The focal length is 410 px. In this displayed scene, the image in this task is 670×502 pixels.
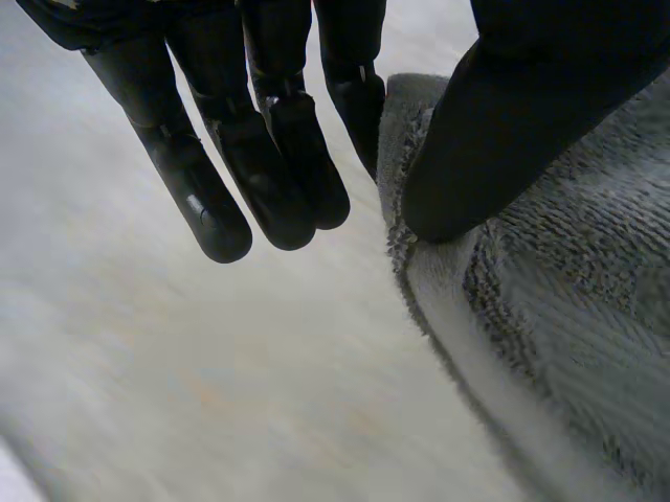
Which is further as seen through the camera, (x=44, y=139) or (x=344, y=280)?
(x=44, y=139)

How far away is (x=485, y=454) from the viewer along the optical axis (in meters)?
0.459

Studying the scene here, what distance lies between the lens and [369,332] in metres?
0.525

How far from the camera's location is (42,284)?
24.48 inches

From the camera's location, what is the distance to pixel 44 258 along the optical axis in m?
0.638

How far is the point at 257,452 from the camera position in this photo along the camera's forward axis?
0.495m

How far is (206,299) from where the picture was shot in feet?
1.884

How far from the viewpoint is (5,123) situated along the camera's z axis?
0.761m

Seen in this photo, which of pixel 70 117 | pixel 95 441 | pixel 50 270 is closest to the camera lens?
pixel 95 441

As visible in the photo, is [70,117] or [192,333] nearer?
[192,333]

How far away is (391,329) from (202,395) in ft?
0.843

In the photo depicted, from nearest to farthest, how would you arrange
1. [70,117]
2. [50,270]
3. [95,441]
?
[95,441] → [50,270] → [70,117]

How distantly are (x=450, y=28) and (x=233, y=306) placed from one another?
569mm

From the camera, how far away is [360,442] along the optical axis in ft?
1.581

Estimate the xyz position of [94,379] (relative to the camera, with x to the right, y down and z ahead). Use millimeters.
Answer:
(-329, 170, 556)

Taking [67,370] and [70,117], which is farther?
[70,117]

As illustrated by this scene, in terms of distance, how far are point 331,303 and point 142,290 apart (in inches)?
10.97

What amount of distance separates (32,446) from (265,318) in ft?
1.138

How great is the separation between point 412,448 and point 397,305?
169 mm

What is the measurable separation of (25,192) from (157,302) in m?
0.341

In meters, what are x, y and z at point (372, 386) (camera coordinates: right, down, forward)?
(0.044, 0.162, 0.502)

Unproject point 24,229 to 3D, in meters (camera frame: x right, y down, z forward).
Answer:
(-0.508, -0.041, 0.663)

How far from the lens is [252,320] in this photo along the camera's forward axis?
1.817 feet
